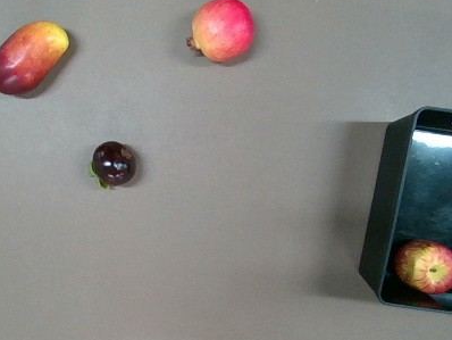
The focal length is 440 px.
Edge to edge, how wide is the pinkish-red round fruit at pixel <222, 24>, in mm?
roughly 77mm

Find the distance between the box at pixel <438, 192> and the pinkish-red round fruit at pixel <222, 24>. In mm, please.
roughly 382mm

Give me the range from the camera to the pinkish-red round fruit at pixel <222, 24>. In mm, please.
roughly 531mm

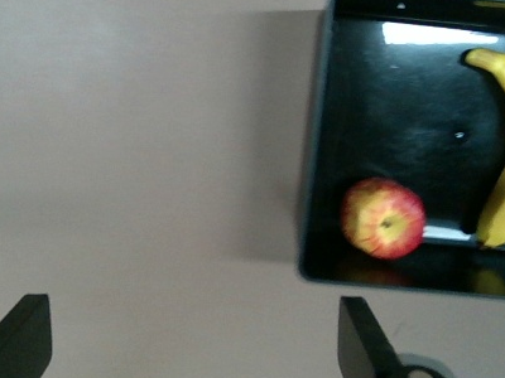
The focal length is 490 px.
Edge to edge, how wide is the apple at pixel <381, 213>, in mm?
roughly 71mm

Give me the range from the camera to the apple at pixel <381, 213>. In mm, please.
roughly 429mm

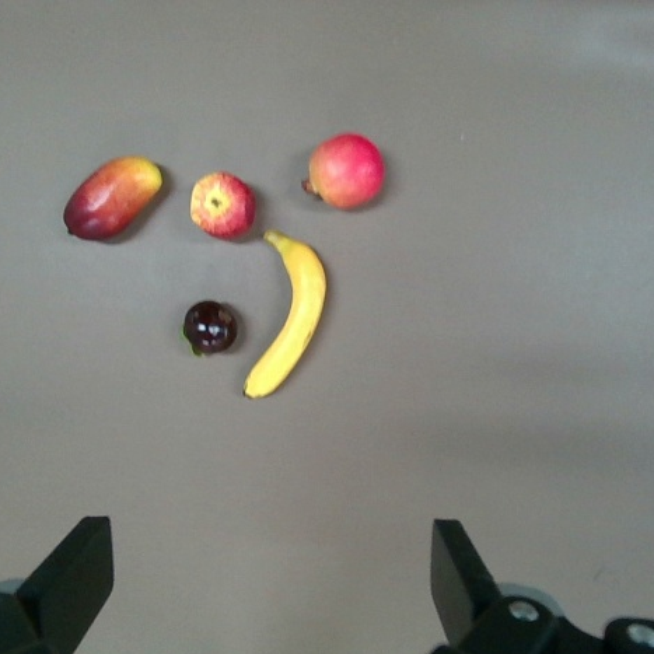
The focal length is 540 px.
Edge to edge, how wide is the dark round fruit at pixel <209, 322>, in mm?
roughly 55mm

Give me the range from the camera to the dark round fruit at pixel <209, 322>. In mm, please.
roughly 592mm

